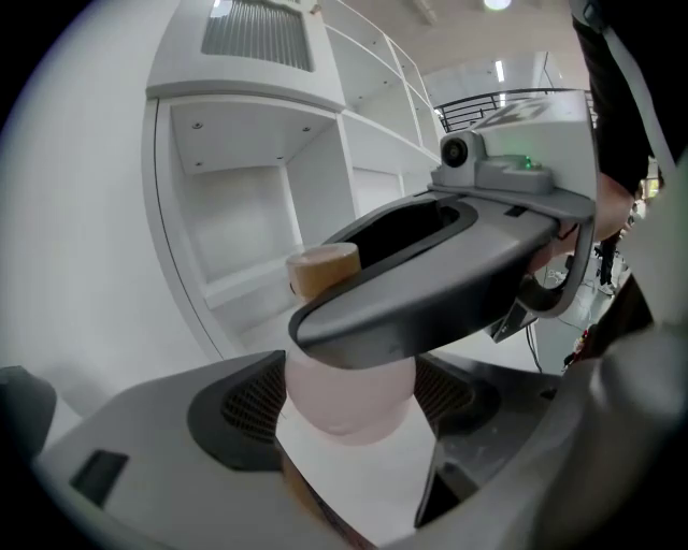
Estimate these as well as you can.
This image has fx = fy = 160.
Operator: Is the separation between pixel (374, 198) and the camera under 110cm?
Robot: Yes.
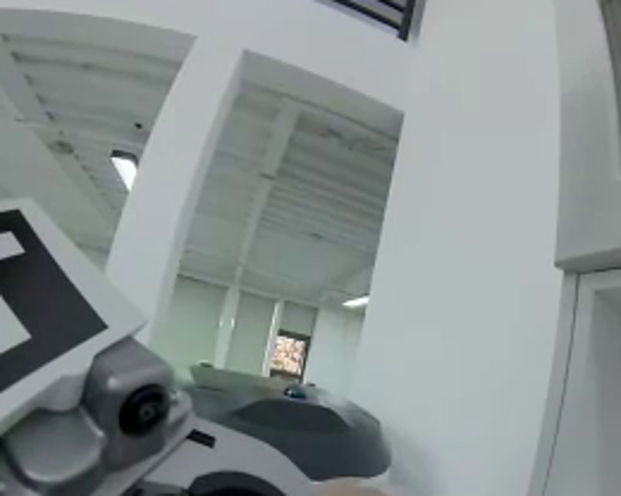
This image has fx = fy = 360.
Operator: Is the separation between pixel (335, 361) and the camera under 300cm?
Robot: No.
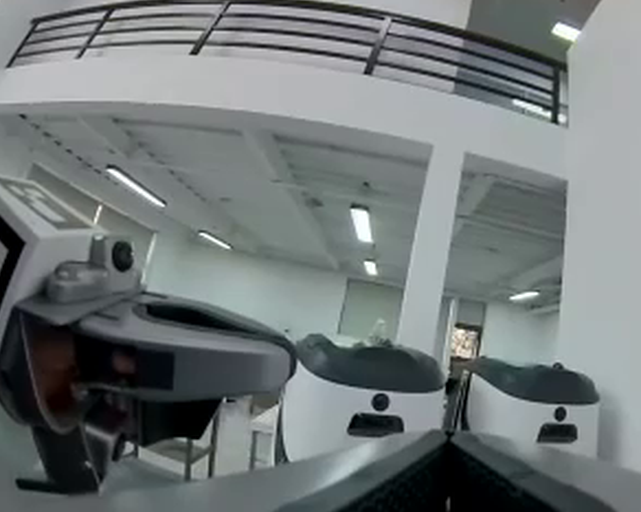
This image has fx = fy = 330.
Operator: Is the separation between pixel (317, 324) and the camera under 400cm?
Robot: No.
